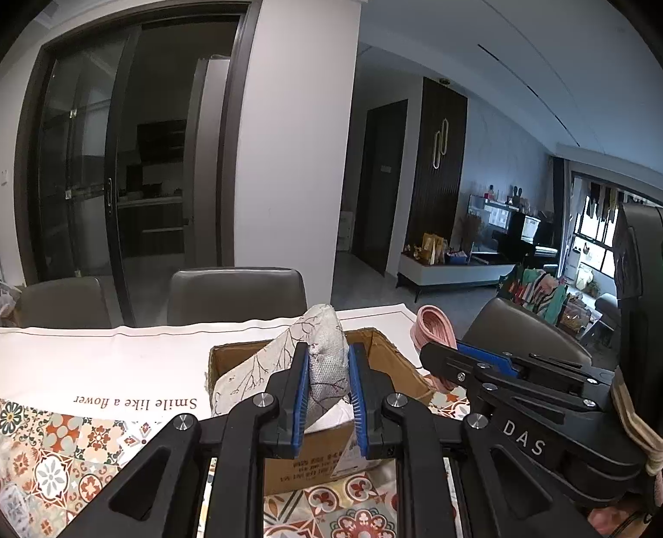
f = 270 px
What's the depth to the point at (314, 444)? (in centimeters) 21cm
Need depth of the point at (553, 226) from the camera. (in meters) 3.30m
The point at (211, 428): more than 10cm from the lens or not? no
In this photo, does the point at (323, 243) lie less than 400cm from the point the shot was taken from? yes
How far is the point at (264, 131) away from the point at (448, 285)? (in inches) 88in
